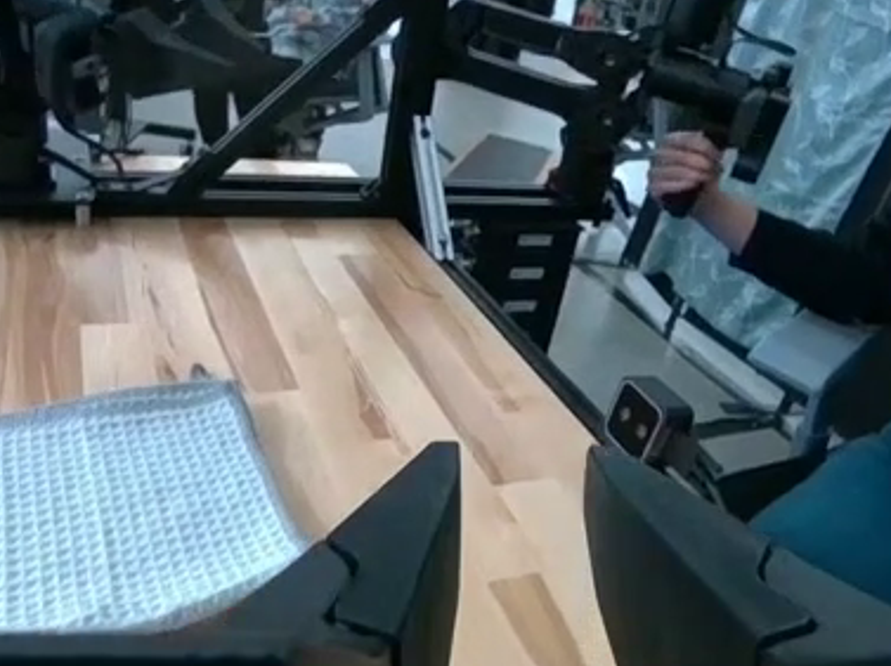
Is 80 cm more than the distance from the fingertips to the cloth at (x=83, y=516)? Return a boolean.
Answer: true
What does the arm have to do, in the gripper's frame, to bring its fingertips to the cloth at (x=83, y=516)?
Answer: 20.1 cm left, 15.0 cm down, 23.8 cm forward
